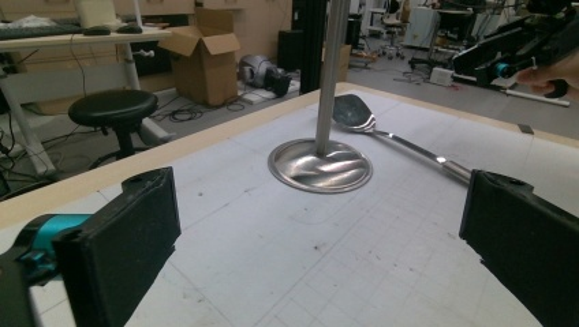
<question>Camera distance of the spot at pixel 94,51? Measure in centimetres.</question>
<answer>Approx. 191.2 cm</answer>
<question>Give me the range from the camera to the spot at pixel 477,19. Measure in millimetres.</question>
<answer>Approx. 3285 mm</answer>
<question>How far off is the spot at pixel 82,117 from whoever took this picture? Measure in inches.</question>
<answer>Approx. 41.3 in</answer>
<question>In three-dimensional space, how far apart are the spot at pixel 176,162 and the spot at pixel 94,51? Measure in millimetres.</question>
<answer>Approx. 2001 mm</answer>
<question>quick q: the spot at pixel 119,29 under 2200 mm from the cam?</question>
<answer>Yes</answer>
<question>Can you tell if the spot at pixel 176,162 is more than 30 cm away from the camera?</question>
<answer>Yes</answer>
